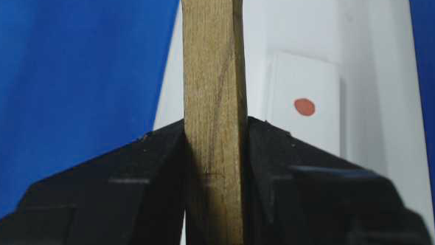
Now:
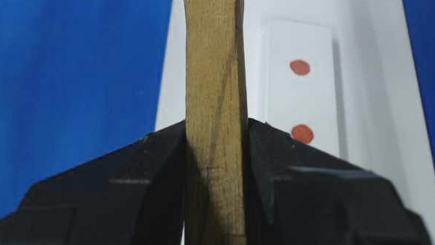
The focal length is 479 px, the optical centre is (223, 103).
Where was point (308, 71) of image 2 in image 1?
[313, 111]
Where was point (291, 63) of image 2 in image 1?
[296, 102]
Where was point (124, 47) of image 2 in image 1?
[120, 68]
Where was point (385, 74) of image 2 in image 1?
[390, 118]
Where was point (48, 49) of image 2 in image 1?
[37, 64]
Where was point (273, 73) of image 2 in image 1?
[276, 111]
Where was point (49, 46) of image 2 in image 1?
[38, 61]
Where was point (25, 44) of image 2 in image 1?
[13, 56]
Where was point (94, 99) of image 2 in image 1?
[84, 124]
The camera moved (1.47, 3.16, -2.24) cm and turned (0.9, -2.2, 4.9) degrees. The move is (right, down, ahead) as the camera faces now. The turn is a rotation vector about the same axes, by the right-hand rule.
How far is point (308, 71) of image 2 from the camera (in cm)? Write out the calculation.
Match in image 1: (313, 111)
Lens distortion: small
Without the rotation = (313, 111) rotated by (-0.9, 2.2, -4.9) degrees = (333, 110)
Disparity in y = 110 - 71 = 39 px
Pixels from centre = 110 - 103 = 7 px
Depth = (focal length × move down - pixels from centre × move ahead) / disparity = (479 × 3.16 - 7 × (-2.24)) / 39 = (1513.64 - (-15.68)) / 39 = 1529.32 / 39 = 39.2 cm
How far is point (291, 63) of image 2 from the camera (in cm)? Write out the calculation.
Match in image 1: (296, 102)
Lens distortion: small
Without the rotation = (296, 102) rotated by (-0.9, 2.2, -4.9) degrees = (315, 102)
Disparity in y = 102 - 63 = 39 px
Pixels from centre = 102 - 103 = -1 px
Depth = (focal length × move down - pixels from centre × move ahead) / disparity = (479 × 3.16 - (-1) × (-2.24)) / 39 = (1513.64 - 2.24) / 39 = 1511.4 / 39 = 38.8 cm
